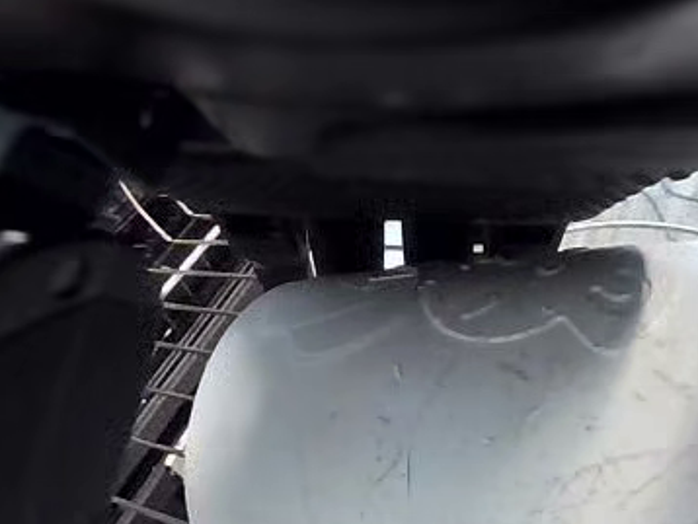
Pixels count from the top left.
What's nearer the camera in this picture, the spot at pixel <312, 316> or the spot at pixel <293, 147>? the spot at pixel <293, 147>
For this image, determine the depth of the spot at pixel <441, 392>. 7.1 cm
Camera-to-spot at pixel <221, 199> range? 8.2 cm
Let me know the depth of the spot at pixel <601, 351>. 6.4 cm
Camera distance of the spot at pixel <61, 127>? 6.6 cm
